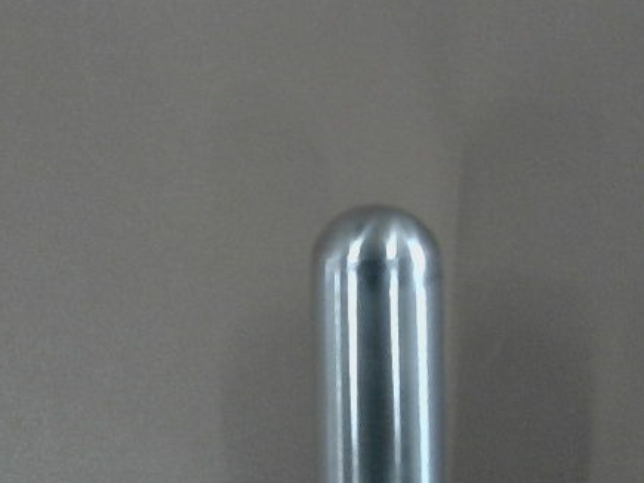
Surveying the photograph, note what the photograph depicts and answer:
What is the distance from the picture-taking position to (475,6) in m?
0.161

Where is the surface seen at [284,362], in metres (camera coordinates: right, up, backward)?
(-0.009, -0.031, -0.177)

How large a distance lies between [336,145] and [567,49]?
0.059 metres

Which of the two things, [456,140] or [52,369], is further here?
[52,369]

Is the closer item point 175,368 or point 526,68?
point 526,68

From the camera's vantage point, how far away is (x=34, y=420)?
7.43 inches

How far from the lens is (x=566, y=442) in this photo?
0.171 meters

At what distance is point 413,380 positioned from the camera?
162 millimetres

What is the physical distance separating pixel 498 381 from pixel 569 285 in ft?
0.096

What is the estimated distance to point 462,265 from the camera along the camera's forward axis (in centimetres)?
16.9

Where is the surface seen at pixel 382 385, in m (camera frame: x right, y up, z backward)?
(0.014, -0.033, -0.160)

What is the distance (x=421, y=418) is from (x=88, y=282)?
0.092 meters

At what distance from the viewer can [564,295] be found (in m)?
0.166

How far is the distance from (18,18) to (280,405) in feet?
0.394

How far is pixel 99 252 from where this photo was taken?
0.181m

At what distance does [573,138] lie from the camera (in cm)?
16.2

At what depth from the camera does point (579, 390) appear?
0.554 ft

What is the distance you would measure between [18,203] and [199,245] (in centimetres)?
5.0

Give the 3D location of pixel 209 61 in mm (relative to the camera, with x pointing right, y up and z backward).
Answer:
(-28, 45, -171)

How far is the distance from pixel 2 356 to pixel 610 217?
161mm
